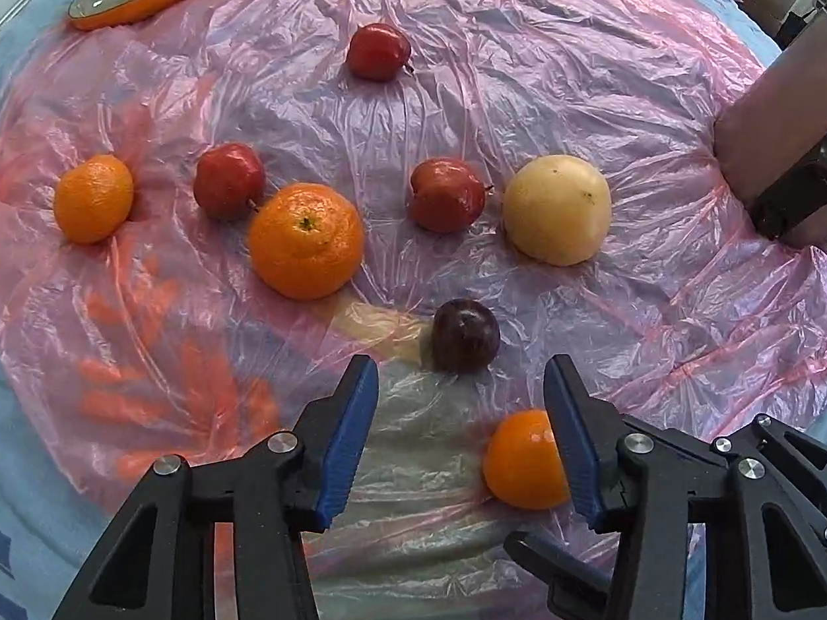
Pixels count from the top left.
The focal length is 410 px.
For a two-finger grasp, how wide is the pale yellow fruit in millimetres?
48
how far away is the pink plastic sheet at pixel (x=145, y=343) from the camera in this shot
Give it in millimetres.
120
